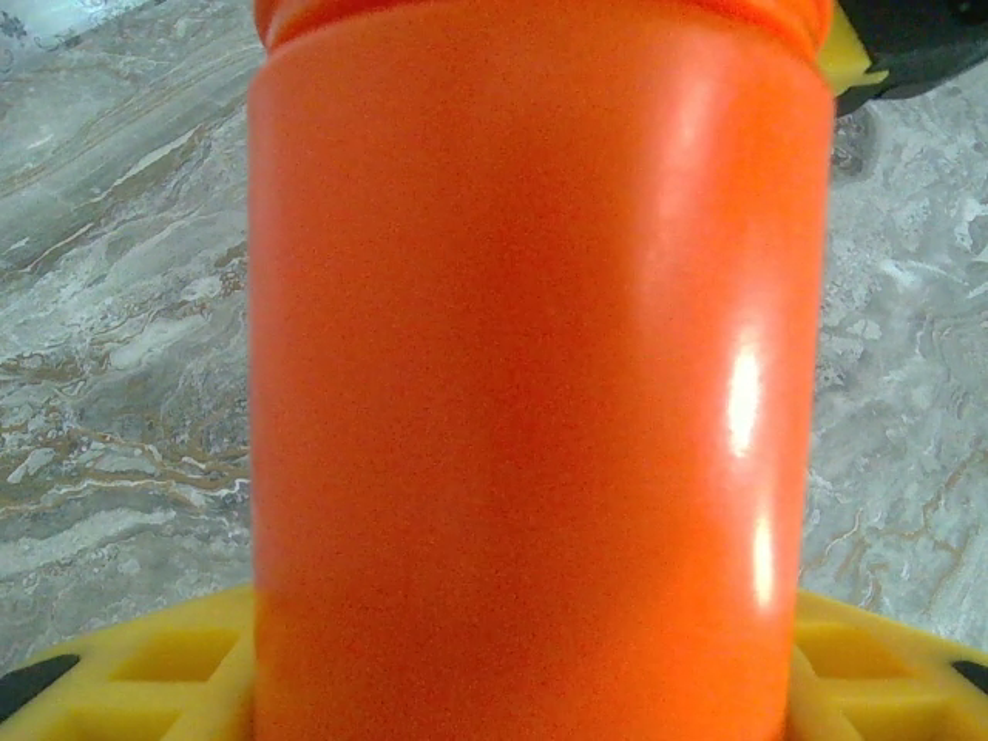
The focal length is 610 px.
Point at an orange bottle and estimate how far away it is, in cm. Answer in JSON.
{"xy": [536, 215], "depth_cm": 4.7}
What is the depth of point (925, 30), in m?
0.077
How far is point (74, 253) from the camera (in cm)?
27.1
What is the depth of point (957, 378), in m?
0.273
